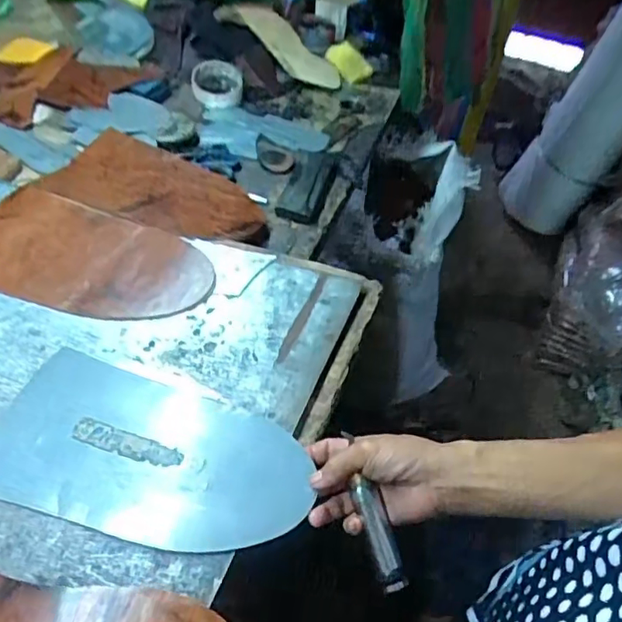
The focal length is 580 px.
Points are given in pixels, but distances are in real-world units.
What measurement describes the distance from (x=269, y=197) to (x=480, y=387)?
1.104m

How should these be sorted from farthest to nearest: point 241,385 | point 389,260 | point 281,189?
1. point 389,260
2. point 281,189
3. point 241,385

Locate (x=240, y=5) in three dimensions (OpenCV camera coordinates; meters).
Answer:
(-0.117, -0.515, 1.091)

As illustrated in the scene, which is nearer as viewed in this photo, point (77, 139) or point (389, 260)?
point (77, 139)

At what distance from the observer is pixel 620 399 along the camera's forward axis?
1.588m

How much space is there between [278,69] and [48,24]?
45.8 cm

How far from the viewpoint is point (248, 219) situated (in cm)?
78.6

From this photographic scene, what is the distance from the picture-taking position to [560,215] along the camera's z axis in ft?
6.995

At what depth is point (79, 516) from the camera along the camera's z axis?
1.611 feet

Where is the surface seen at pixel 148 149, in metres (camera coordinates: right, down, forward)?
(-0.228, -0.223, 0.877)

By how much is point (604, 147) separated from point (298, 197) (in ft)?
4.811

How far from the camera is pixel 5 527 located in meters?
0.481

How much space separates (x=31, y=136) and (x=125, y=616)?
0.738 meters

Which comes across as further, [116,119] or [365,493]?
[116,119]

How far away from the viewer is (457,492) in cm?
44.6

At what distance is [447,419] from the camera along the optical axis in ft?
5.376

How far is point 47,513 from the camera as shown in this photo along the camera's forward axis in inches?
19.38

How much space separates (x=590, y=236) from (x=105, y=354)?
160.2 centimetres

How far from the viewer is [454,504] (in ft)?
1.473

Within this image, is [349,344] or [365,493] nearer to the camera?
[365,493]

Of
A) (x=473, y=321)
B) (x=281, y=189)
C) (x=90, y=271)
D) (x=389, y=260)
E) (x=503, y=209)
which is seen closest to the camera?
(x=90, y=271)

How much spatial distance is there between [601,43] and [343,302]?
5.132ft

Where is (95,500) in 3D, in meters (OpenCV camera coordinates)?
(-0.188, 0.167, 0.501)
